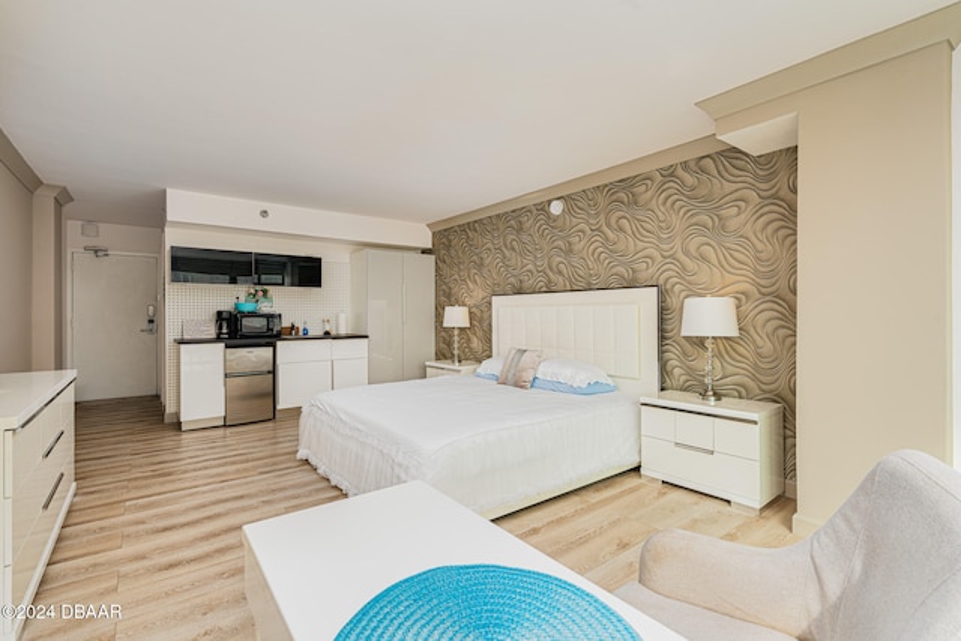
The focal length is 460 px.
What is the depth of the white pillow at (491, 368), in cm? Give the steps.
Edges: (493, 356), (485, 379)
Actual span ≈ 24.1 cm
Span in pixels = √((493 - 485)² + (379 - 356)²) = 24 px
Depth = focal length × actual span / span in pixels = 460 × 24.1 / 24 = 461.9 cm
